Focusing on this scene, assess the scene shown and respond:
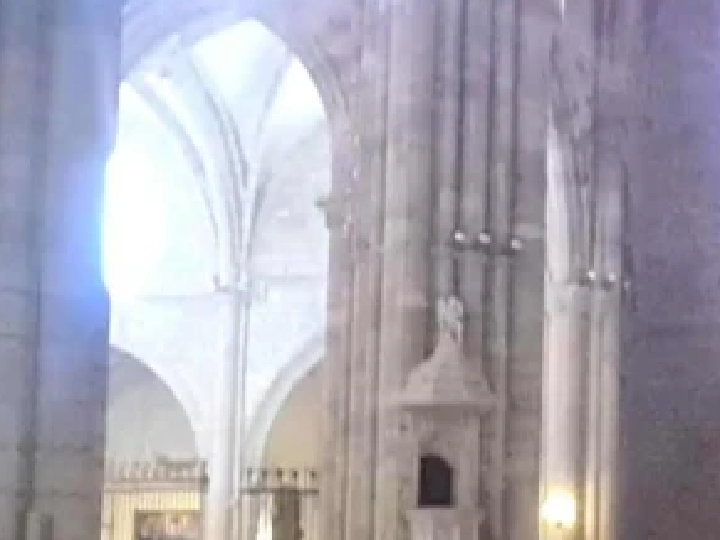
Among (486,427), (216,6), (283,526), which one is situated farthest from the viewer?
(283,526)

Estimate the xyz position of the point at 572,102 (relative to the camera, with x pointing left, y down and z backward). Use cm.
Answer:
(-346, -272, -3280)

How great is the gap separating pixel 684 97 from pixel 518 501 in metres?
12.5

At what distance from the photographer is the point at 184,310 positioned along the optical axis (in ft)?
128

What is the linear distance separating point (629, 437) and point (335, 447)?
936 cm

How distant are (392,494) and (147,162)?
1614 cm

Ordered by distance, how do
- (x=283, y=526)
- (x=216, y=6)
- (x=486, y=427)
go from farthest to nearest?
(x=283, y=526) > (x=216, y=6) > (x=486, y=427)

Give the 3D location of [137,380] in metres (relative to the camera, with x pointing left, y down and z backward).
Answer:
(4.48, 2.21, -39.81)

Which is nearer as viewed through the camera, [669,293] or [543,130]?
[543,130]

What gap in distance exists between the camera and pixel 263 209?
39.1 metres

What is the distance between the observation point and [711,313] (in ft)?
113

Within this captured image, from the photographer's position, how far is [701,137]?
35163 mm

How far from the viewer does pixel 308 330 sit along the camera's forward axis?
38.4 metres

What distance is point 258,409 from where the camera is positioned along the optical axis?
1495 inches

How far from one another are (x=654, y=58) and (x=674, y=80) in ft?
1.76

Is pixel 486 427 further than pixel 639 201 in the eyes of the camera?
No

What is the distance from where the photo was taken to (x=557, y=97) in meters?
32.1

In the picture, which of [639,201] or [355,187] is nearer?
[355,187]

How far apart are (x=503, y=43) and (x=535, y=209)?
2212 mm

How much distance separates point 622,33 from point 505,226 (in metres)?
9.82

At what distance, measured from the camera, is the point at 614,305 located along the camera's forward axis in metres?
33.4

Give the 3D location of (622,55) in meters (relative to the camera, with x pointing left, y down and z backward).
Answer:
(-4.48, -3.66, -34.53)

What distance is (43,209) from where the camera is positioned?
12.2 meters
